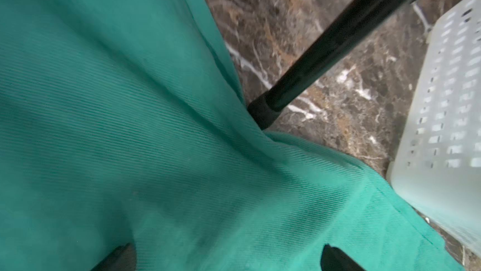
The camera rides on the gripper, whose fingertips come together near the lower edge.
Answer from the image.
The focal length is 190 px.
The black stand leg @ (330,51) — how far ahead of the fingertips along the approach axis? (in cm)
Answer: Approximately 2.0 centimeters.
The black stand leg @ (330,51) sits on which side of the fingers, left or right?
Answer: Right.
